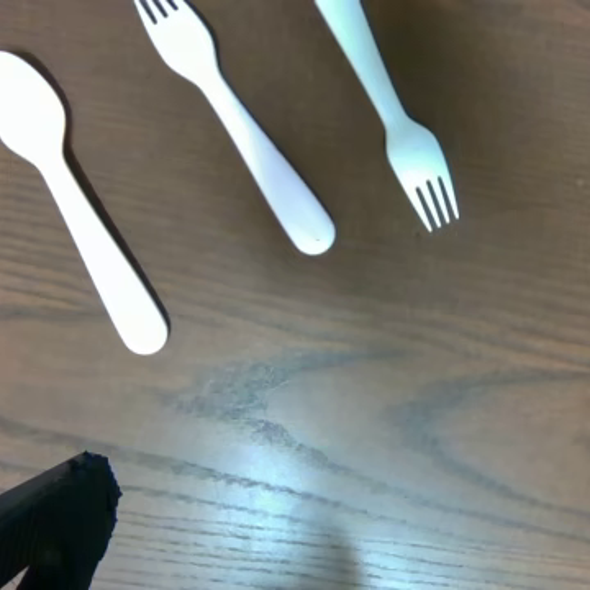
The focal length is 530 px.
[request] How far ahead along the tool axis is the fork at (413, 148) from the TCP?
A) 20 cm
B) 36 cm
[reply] A)
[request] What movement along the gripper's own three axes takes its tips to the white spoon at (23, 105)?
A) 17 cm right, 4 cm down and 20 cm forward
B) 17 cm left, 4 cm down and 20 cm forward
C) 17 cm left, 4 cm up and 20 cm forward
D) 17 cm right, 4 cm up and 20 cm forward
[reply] C)
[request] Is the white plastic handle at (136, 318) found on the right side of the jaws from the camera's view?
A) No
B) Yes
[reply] A)
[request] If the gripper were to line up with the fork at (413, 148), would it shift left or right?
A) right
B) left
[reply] A)
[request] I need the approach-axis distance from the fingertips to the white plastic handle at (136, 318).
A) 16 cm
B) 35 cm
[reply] A)
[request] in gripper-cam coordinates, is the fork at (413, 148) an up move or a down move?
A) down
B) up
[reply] B)
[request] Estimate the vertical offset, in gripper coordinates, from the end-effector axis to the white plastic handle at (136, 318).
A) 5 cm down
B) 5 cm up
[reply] A)
